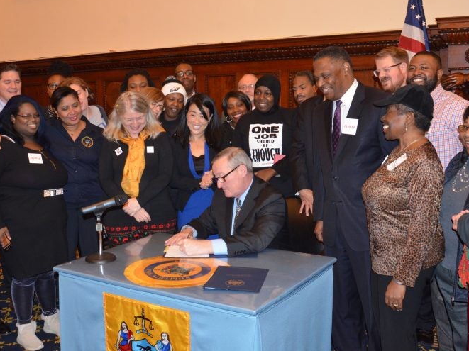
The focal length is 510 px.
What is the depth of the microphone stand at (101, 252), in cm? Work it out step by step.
Edges: (95, 214), (110, 262)
True size parallel to the image plane ≈ 27.0 cm
Apparent size = √((110 − 95)² + (262 − 214)²) = 50 px
Depth = focal length × true size / apparent size = 510 × 27.0 / 50 = 275.4 cm
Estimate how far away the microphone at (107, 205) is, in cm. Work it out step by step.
Edges: (81, 212), (128, 197)
True size parallel to the image plane ≈ 26.6 cm
Apparent size = √((128 − 81)² + (212 − 197)²) = 49 px
Depth = focal length × true size / apparent size = 510 × 26.6 / 49 = 276.9 cm
